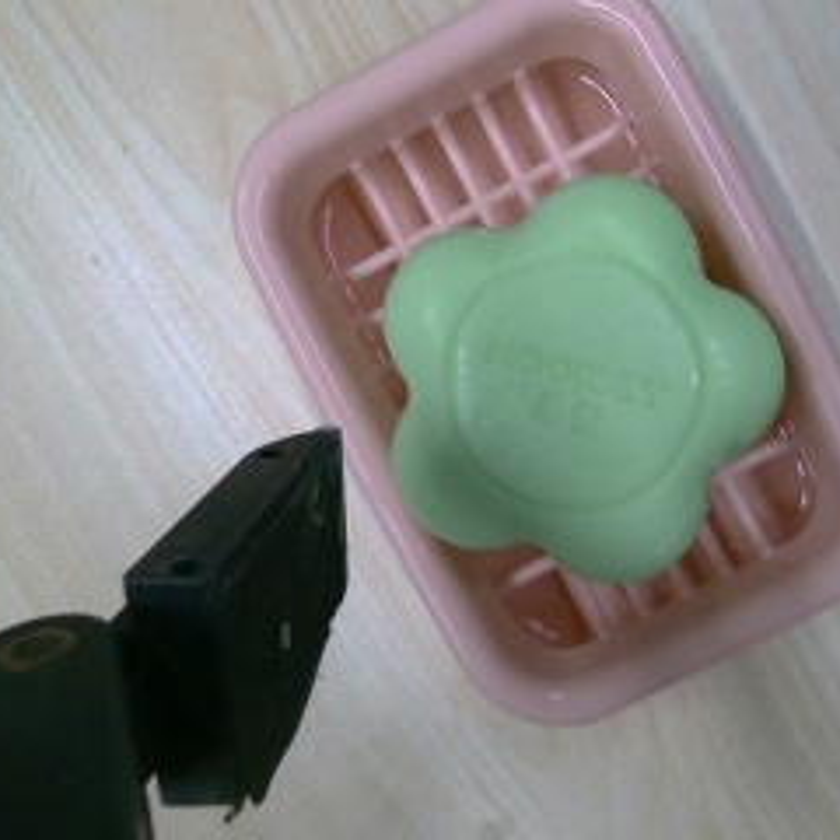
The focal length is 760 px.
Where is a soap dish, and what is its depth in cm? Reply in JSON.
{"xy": [540, 96], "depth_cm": 15.4}
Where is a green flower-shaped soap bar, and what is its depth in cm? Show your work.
Position in the image: (593, 369)
Opposite edges: (448, 236), (688, 541)
Span in pixels = sqrt((688 - 448)**2 + (541 - 236)**2) = 388 px
Actual span ~ 6.0 cm
Depth = focal length * actual span / span in pixels = 760 * 6.0 / 388 = 11.8 cm
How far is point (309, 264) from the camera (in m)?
0.142
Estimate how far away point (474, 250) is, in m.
0.117
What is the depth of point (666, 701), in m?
0.168
